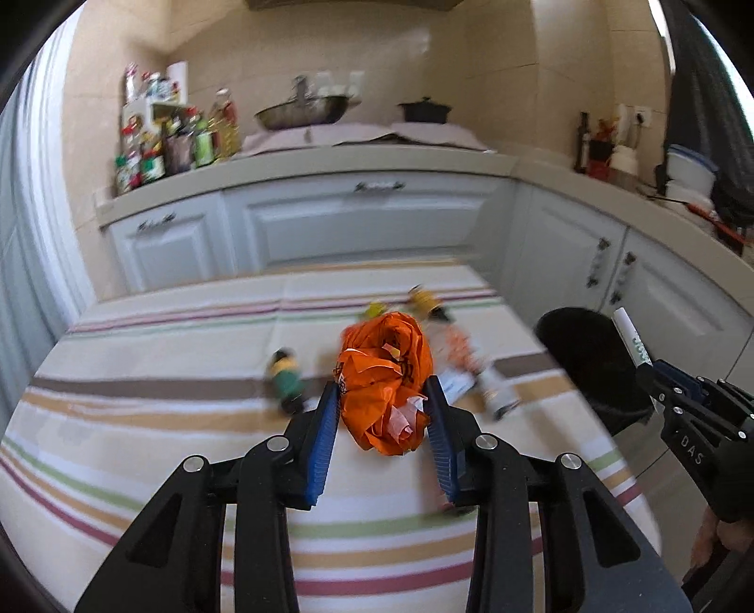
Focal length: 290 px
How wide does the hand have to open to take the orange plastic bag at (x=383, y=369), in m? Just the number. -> 0.034
